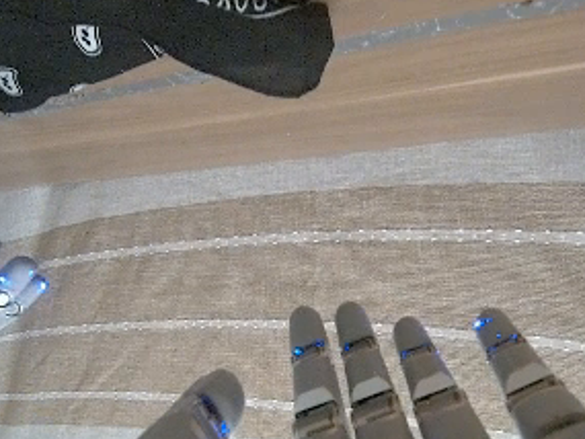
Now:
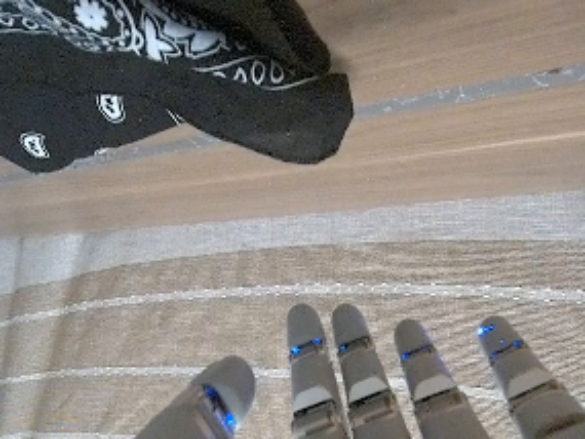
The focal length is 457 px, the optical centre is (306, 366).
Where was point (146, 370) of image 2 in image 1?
[124, 325]
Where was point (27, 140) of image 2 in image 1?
out of view
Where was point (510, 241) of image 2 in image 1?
[482, 184]
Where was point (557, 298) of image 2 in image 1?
[526, 239]
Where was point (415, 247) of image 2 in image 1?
[391, 192]
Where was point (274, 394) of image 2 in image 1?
[257, 345]
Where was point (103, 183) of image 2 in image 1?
[73, 128]
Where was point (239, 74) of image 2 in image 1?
[222, 1]
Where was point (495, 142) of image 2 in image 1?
[469, 80]
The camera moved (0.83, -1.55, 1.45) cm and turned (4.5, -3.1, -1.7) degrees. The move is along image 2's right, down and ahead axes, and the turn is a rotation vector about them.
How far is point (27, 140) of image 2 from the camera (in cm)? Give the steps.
Match in image 1: out of view, so can't triangulate
Depth ≈ 28.9 cm
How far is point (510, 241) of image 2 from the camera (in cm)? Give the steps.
Match in image 1: (482, 184)
Lens distortion: small, but non-square pixels can throw off triangulation
Depth ≈ 50.7 cm
